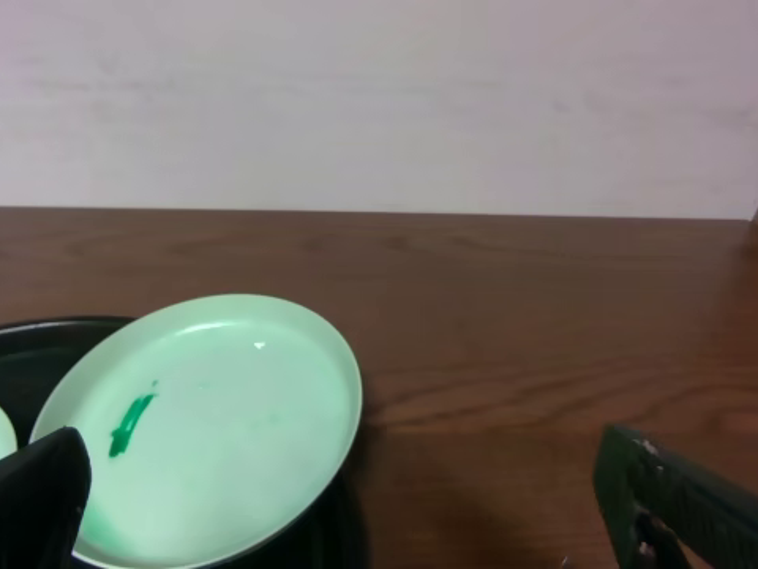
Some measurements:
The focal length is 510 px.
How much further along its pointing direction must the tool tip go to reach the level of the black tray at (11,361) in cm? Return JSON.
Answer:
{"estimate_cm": 22.5}
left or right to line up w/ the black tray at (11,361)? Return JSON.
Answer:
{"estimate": "left"}
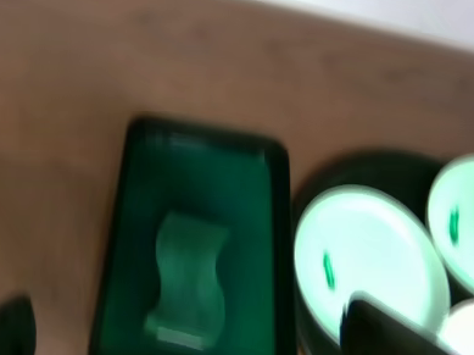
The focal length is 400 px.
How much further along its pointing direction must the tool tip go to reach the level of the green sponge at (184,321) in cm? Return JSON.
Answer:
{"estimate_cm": 19.2}
